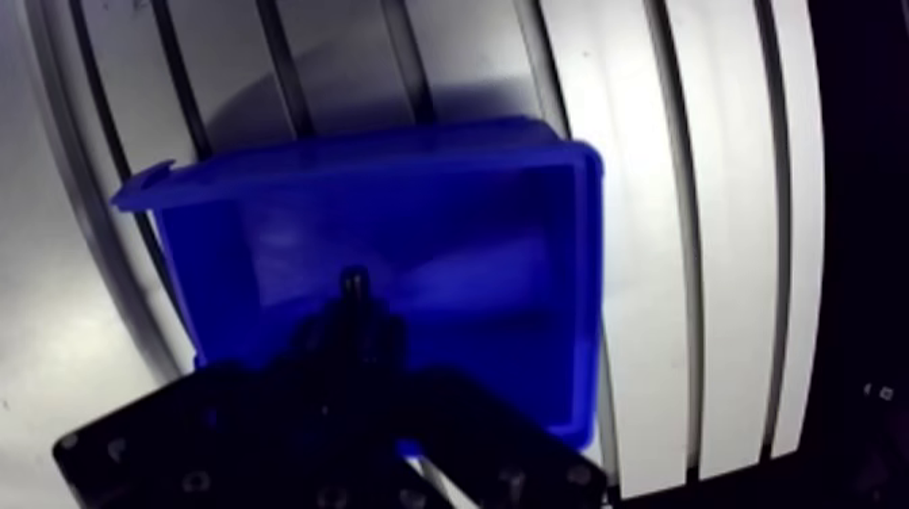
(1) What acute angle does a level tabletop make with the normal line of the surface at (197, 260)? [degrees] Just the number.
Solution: 25
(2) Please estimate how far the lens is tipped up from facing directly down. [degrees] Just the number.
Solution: 23
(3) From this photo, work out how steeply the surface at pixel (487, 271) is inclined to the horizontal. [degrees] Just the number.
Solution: 2
